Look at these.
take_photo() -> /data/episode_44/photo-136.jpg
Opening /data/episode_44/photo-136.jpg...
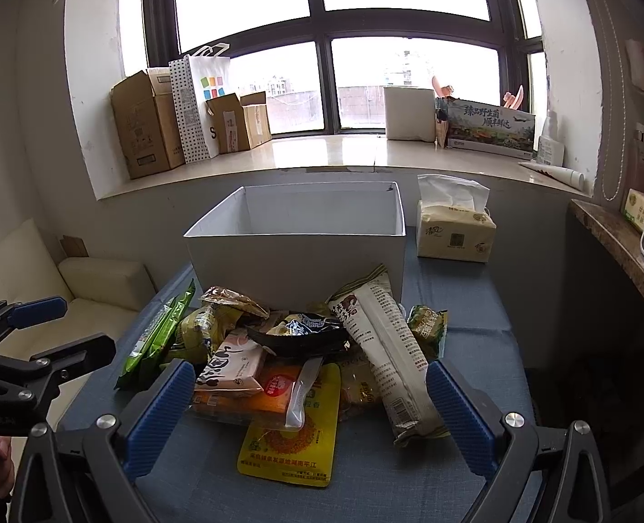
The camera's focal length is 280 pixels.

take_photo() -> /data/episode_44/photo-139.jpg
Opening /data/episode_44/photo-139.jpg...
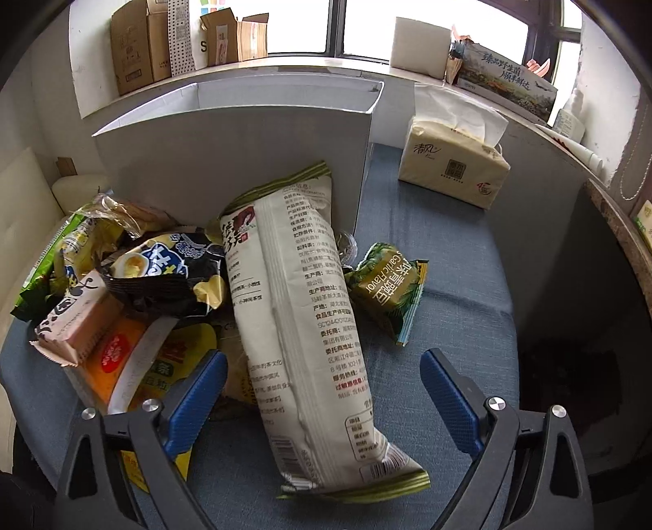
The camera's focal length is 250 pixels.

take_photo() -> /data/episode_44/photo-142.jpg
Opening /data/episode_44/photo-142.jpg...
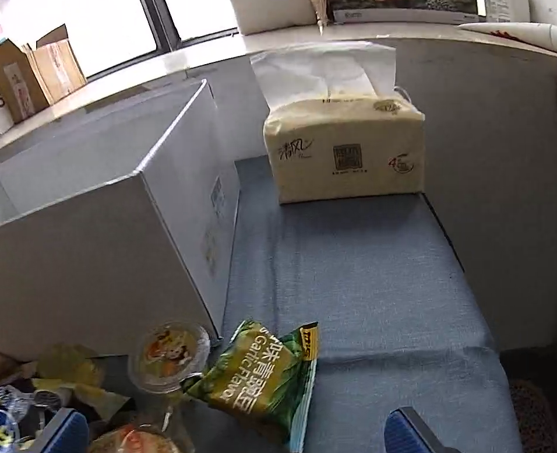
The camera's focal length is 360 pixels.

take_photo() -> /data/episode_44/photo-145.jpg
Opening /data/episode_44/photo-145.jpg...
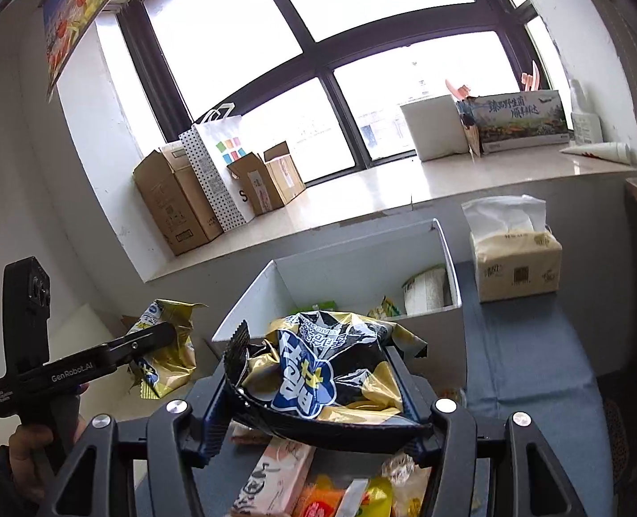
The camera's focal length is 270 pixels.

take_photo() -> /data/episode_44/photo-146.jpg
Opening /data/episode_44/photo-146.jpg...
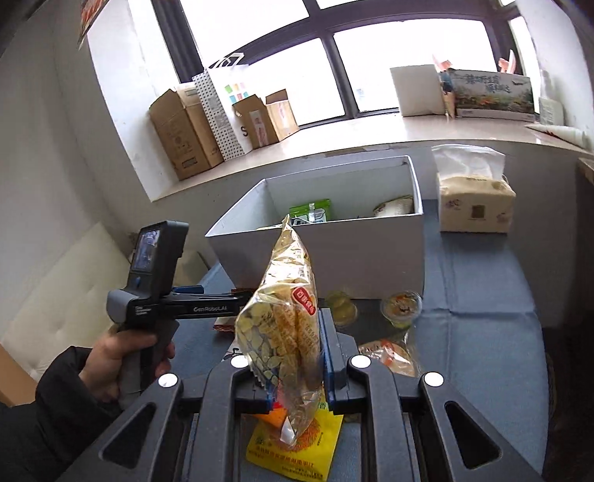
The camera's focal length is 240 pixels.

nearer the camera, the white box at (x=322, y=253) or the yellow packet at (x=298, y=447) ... the yellow packet
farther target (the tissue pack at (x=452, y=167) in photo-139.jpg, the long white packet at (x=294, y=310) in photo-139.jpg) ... the tissue pack
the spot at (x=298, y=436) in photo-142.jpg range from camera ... 14.3 centimeters
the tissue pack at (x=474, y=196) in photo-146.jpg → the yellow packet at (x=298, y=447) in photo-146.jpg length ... 39.3 centimeters
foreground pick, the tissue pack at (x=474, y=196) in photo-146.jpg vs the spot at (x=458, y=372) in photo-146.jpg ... the spot at (x=458, y=372) in photo-146.jpg
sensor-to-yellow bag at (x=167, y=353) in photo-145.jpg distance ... 18.6 centimeters
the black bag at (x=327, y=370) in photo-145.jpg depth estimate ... 10.0 centimeters
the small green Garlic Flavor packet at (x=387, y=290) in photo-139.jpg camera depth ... 15.7 centimeters
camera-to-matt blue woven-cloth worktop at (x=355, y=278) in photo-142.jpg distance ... 23.8 centimeters
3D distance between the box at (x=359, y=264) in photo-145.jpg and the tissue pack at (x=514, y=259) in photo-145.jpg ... 24.1 centimeters
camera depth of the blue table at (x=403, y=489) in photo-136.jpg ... 17.2 centimeters
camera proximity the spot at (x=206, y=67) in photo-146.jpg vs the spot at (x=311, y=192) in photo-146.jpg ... the spot at (x=311, y=192) in photo-146.jpg
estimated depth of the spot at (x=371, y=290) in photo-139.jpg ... 15.5 centimeters
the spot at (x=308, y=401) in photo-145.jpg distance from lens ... 8.5 centimeters
